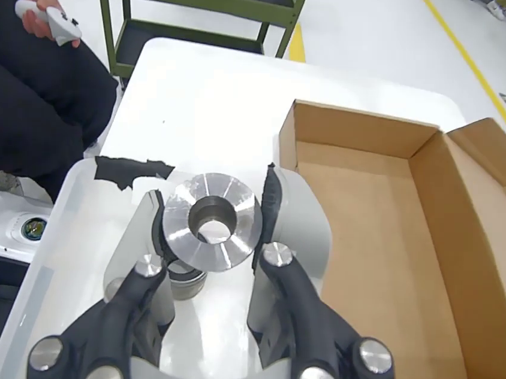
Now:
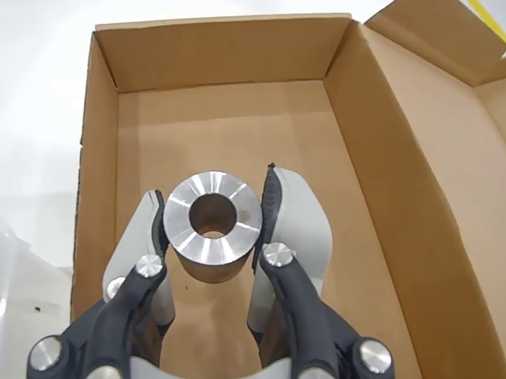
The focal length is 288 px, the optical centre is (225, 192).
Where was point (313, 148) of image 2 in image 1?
[400, 202]
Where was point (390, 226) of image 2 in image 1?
[449, 258]
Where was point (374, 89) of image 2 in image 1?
[448, 174]
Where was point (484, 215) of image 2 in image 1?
out of view
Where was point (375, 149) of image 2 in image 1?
[444, 210]
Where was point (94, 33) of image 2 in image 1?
[292, 104]
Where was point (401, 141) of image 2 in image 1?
[464, 208]
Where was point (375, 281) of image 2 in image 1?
[435, 290]
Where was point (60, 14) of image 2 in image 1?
[236, 75]
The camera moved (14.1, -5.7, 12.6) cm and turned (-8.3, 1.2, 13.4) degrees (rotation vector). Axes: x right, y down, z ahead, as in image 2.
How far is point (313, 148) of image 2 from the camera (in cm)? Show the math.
Same point in image 1: (400, 202)
Lens distortion: too large to triangulate
Depth by eye: about 24.7 cm
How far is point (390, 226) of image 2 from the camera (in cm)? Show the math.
Same point in image 1: (449, 258)
Lens distortion: too large to triangulate
Depth by eye: about 20.4 cm
